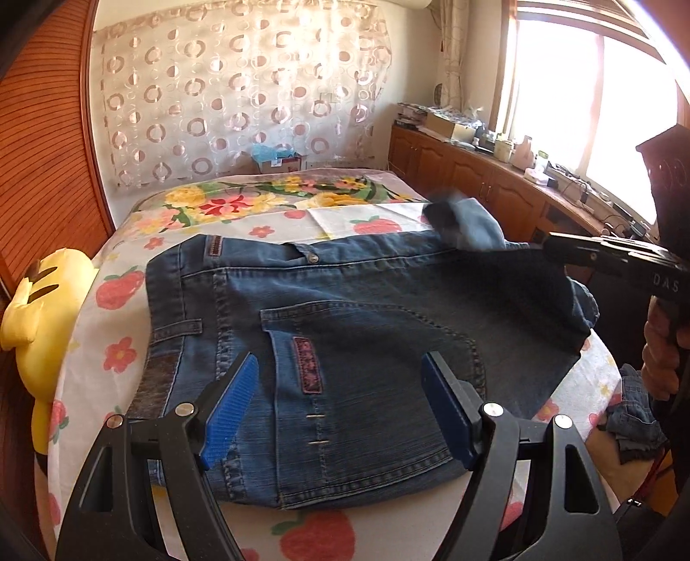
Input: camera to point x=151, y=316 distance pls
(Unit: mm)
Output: Approximately 208 millimetres
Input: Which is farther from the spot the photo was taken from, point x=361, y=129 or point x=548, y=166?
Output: Point x=361, y=129
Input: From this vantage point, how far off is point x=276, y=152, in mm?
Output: Approximately 1776 millimetres
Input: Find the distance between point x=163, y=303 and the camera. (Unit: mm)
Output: Approximately 211 millimetres
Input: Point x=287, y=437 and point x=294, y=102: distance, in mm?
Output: Approximately 2151 millimetres
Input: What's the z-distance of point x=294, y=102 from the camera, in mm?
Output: Approximately 1638 millimetres
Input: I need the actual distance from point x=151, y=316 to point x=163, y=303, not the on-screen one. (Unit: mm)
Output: Approximately 19 millimetres
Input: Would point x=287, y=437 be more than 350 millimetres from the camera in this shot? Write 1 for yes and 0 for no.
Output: 0
